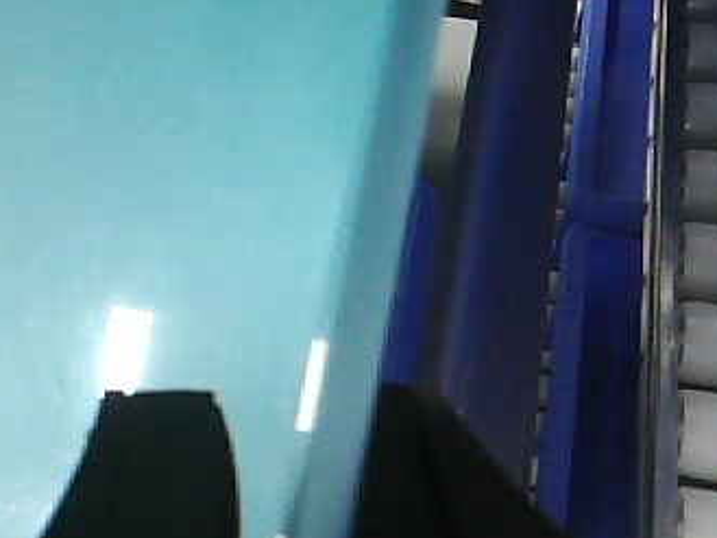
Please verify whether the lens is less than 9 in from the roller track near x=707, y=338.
no

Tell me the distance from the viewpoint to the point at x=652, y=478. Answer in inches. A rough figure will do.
16 in

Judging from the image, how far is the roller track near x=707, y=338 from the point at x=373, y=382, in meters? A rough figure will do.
0.36 m

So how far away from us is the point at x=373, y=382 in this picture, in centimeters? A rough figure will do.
10 cm

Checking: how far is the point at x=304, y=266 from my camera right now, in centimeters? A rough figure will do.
23 cm

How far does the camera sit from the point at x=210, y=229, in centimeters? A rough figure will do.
22 cm

